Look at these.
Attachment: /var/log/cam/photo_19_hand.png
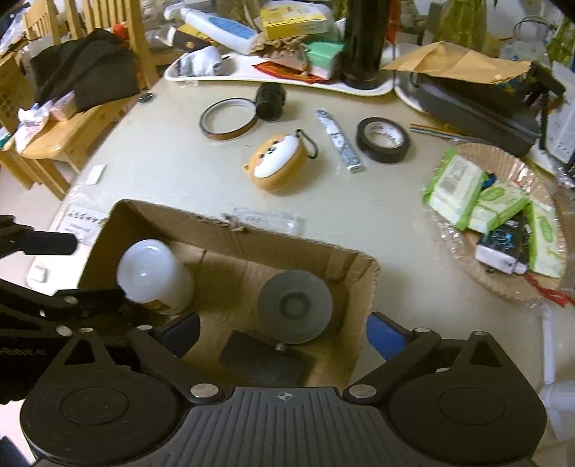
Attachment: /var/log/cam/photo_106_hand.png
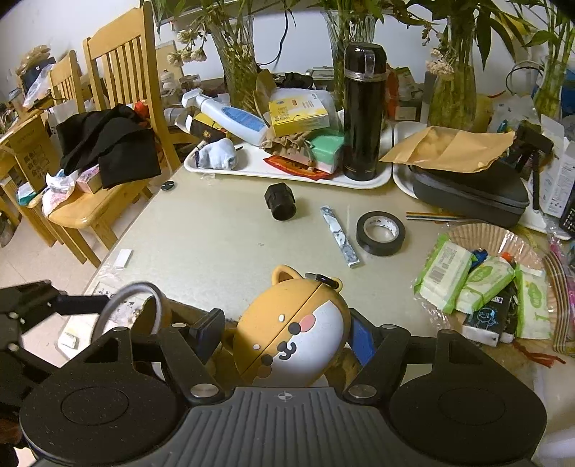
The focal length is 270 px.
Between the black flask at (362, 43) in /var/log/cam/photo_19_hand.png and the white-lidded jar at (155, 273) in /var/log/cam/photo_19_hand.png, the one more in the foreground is the white-lidded jar.
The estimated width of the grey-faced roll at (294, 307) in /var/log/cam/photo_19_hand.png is 0.058 m.
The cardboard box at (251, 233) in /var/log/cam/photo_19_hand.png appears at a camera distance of 0.202 m.
